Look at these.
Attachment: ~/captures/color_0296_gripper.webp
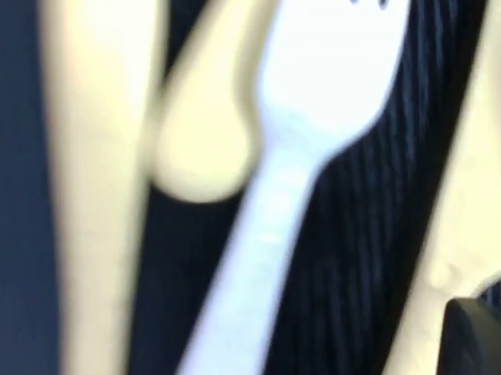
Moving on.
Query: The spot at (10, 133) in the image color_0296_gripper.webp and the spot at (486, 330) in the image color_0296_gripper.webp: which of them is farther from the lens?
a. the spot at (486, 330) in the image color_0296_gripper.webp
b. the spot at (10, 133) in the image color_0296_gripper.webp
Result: b.
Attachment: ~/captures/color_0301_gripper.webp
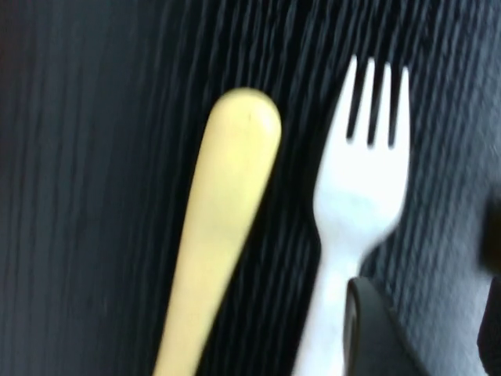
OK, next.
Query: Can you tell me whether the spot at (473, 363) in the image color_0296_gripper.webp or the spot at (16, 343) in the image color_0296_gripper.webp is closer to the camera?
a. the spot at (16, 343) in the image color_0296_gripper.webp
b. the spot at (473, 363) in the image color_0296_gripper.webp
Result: b.
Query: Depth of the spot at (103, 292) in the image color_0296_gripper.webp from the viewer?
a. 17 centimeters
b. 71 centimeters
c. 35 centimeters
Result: a.
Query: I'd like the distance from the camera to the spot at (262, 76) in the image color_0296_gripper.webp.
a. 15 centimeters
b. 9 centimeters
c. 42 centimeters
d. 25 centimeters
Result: a.
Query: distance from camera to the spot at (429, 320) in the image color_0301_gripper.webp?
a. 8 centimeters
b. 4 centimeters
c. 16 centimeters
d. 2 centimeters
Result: c.
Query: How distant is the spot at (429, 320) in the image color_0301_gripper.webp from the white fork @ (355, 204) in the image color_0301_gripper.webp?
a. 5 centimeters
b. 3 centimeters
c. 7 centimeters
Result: a.
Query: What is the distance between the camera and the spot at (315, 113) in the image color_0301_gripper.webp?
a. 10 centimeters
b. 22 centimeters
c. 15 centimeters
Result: c.
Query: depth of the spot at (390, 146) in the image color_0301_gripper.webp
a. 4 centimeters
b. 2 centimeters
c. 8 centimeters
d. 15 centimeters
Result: d.
